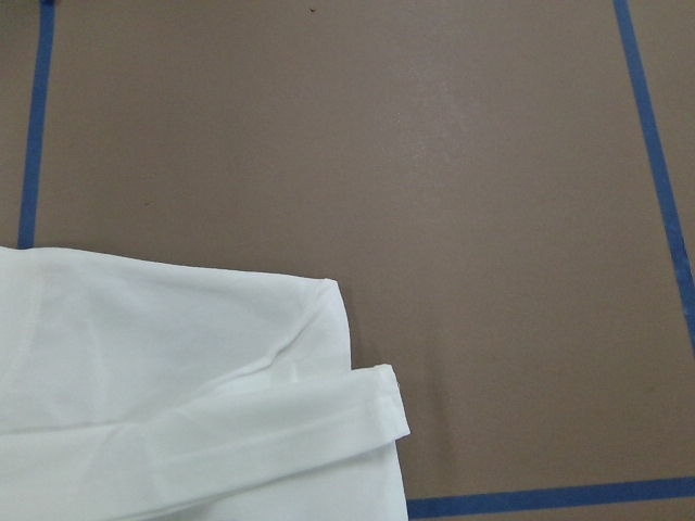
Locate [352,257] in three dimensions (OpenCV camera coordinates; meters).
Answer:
(0.002, -0.001, 0.306)

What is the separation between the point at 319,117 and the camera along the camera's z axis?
330 millimetres

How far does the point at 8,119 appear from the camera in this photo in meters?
0.33

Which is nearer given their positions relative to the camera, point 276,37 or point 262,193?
point 262,193

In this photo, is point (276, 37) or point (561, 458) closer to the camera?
point (561, 458)

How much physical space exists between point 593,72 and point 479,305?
181 millimetres

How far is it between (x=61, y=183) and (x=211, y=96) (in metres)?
0.11

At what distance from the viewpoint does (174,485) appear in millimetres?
274

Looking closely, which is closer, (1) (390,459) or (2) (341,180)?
(1) (390,459)

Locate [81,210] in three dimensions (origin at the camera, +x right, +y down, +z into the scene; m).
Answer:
(-0.168, -0.031, 0.316)

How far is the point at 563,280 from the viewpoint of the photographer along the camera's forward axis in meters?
0.30

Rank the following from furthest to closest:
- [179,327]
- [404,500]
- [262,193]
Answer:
[262,193] → [179,327] → [404,500]

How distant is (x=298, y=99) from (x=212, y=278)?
5.17 inches

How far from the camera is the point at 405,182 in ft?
1.04

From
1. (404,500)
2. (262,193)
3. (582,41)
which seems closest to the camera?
(404,500)

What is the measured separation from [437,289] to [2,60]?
1.091ft

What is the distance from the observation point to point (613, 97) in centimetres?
33.2

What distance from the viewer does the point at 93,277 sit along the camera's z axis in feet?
1.00

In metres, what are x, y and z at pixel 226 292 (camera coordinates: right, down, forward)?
(-0.073, 0.020, 0.301)

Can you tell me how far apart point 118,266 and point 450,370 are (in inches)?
8.18

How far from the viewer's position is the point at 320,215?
31.3cm

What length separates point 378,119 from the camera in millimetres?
330

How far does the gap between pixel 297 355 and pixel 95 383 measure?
4.60 inches
